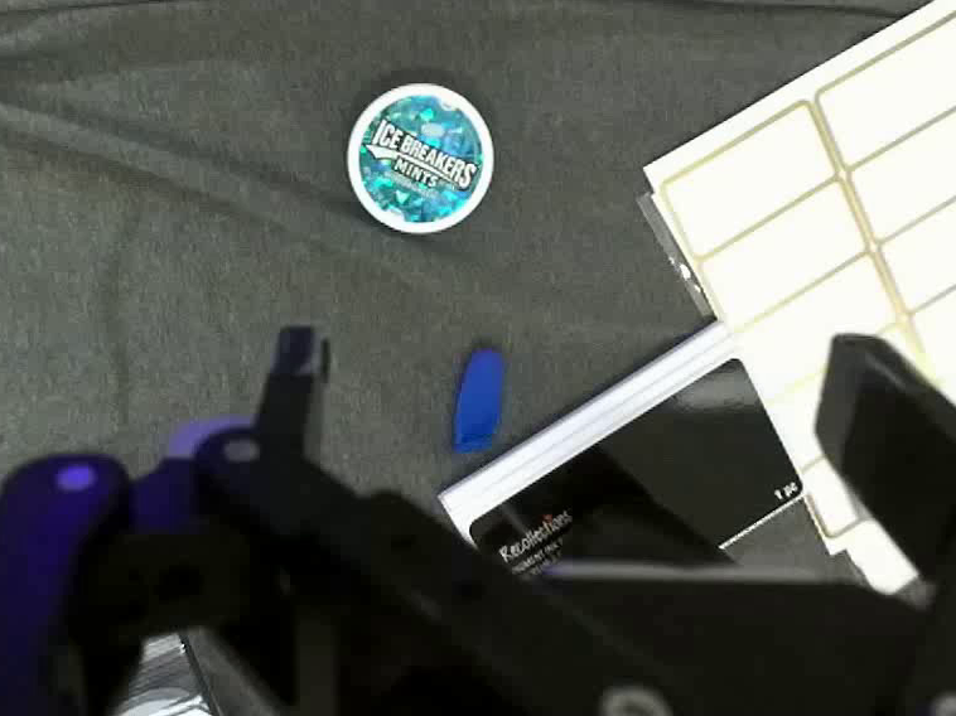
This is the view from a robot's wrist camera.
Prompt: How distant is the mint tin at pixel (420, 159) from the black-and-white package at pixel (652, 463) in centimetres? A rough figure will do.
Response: 22 cm

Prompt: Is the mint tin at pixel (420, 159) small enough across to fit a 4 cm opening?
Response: no

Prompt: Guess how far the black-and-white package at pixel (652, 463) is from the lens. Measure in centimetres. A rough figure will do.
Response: 53 cm

